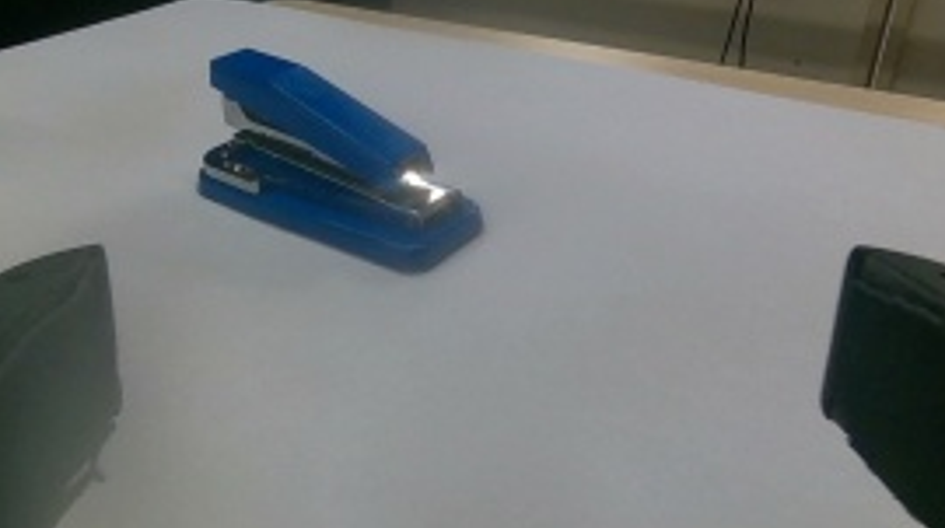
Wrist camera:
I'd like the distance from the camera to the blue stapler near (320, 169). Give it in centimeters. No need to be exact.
32 cm.
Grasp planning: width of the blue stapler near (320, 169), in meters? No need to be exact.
0.06 m.
